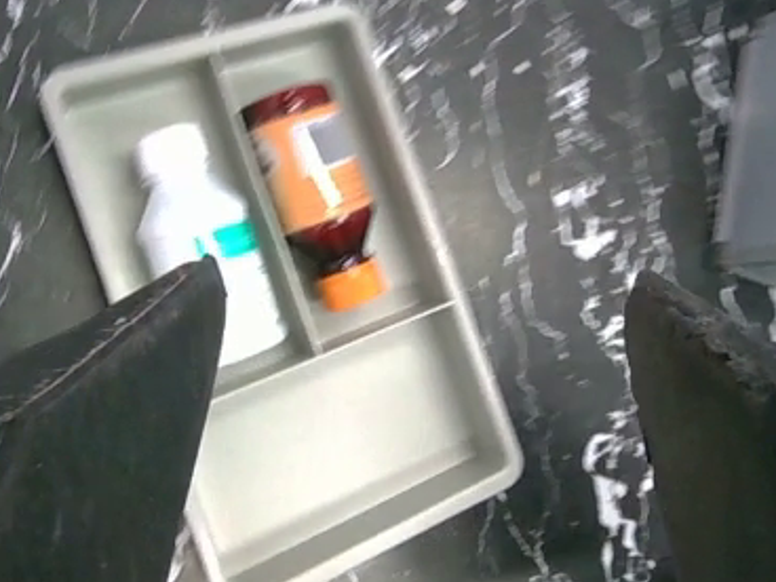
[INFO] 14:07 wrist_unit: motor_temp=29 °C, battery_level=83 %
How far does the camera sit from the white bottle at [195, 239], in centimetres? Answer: 33.3 cm
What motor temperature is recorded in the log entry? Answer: The recorded motor temperature is 29 °C.
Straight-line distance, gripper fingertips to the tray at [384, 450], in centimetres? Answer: 26.7 cm
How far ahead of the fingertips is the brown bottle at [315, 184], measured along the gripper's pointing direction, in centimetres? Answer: 14.4 cm
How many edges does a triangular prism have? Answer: Nine edges
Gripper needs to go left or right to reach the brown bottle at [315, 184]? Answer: left
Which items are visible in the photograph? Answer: The photograph shows a divided tray, a white bottle, a reddish-brown bottle with an orange cap, two dark gripper fingers, and part of a grey object at the right edge.
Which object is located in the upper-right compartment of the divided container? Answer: It is a dark reddish-brown bottle with an orange label and an orange cap.
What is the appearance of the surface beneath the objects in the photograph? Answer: Dark, with white marble-like veining
